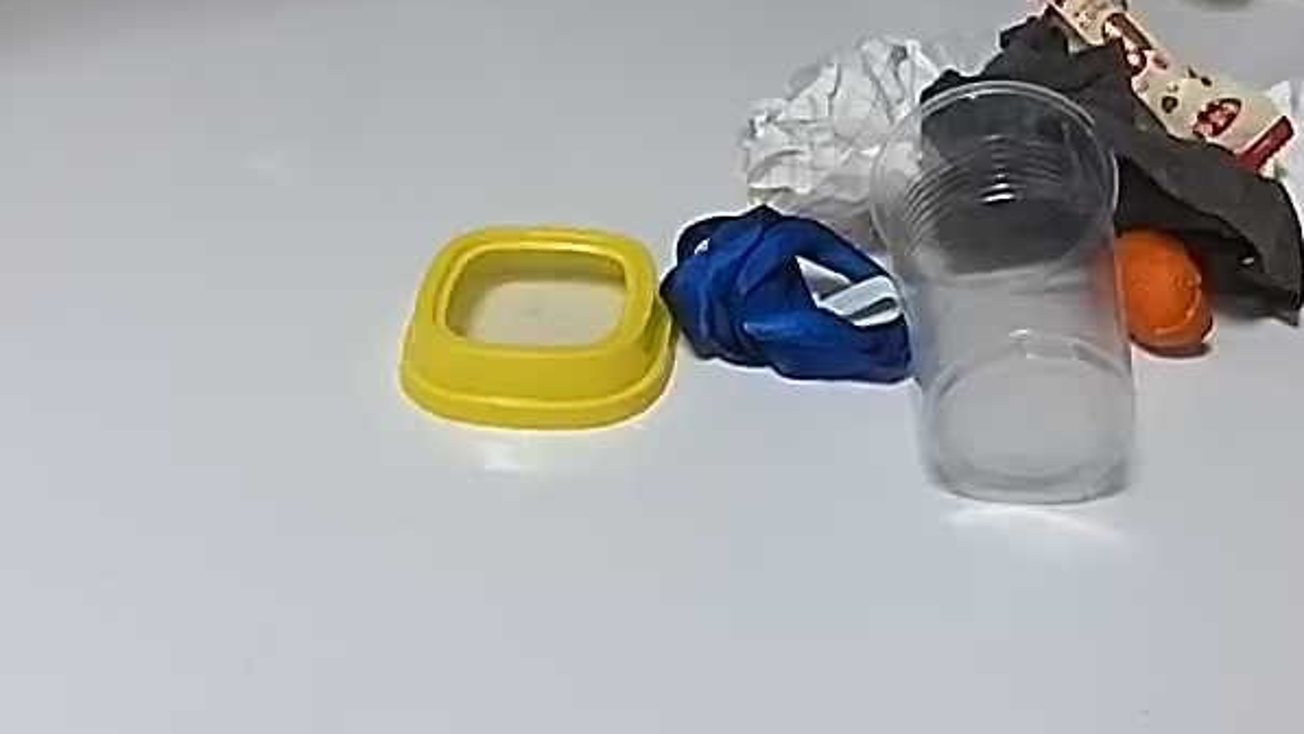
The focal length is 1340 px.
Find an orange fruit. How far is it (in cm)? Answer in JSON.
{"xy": [1163, 285], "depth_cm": 33.9}
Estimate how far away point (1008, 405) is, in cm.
30.8
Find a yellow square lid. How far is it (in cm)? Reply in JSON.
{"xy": [542, 326], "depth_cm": 36.3}
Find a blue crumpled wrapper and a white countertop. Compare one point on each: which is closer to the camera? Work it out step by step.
Blue crumpled wrapper: at (774, 291), depth ≈ 33.8 cm
White countertop: at (116, 586), depth ≈ 29.2 cm
Comparison: 29.2 < 33.8
Closer: white countertop
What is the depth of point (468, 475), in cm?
32.0
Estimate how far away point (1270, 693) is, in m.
0.253
